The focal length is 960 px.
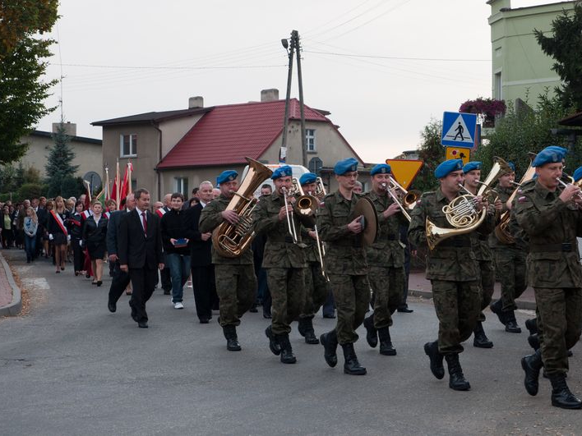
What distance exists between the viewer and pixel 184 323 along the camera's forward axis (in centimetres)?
1329

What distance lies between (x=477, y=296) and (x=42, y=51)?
2196 centimetres

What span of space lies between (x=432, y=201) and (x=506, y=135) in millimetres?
11821

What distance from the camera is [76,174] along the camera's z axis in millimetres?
69308

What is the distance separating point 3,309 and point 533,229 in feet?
31.6

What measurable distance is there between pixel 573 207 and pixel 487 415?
1.74 meters

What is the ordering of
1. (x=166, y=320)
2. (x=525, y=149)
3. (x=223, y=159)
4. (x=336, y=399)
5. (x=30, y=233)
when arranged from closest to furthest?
(x=336, y=399)
(x=166, y=320)
(x=525, y=149)
(x=30, y=233)
(x=223, y=159)

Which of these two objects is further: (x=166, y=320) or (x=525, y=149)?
(x=525, y=149)

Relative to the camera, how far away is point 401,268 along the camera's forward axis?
10.9 metres

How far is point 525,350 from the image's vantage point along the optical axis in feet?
34.2

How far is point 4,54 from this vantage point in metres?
23.2

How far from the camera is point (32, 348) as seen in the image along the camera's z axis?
11.1 meters

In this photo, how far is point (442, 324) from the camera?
27.3ft

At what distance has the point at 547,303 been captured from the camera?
24.8 feet

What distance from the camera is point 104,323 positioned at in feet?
44.8

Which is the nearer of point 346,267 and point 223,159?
point 346,267

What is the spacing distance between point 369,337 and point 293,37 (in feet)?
87.9

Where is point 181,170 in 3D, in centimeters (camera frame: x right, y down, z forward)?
(-628, -273, 5514)

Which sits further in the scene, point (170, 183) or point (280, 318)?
point (170, 183)

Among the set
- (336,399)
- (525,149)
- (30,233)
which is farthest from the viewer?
(30,233)

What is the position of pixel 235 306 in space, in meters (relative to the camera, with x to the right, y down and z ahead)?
(-0.62, 1.00, 10.83)

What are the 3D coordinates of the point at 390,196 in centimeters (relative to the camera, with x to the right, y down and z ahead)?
(109, -23, 1048)

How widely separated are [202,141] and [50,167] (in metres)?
11.8
